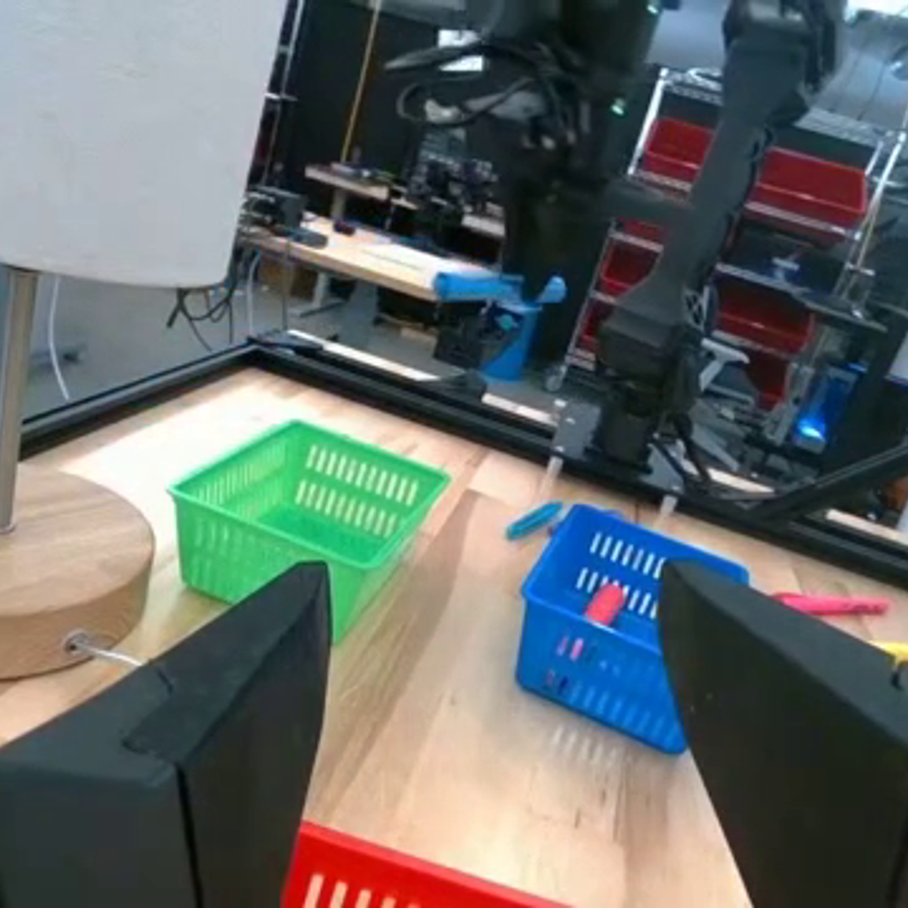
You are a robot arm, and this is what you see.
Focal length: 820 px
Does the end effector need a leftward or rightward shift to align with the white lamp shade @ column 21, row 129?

left

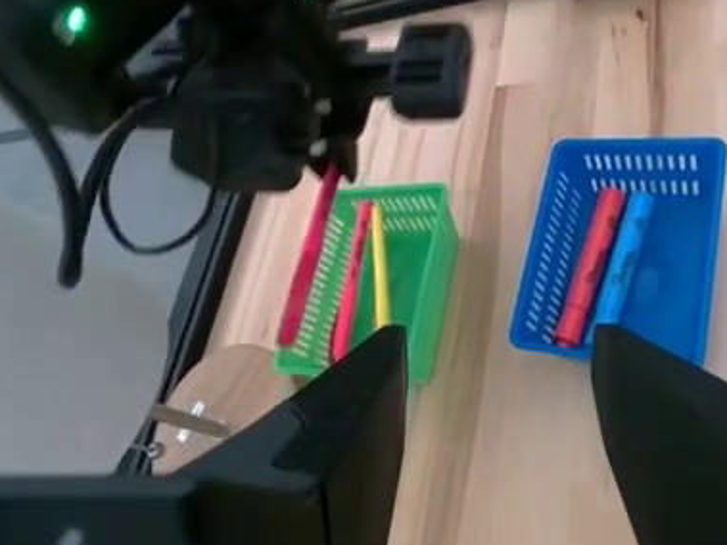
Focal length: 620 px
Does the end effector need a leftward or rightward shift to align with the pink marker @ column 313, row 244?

left

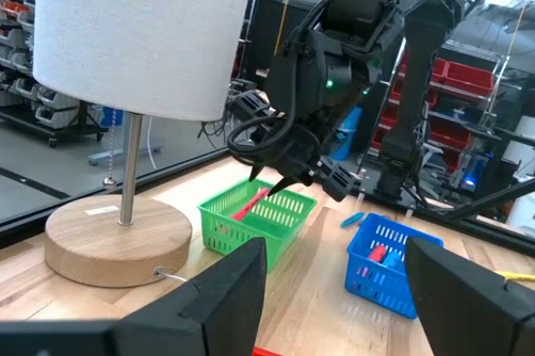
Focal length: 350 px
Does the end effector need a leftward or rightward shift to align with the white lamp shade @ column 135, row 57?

left

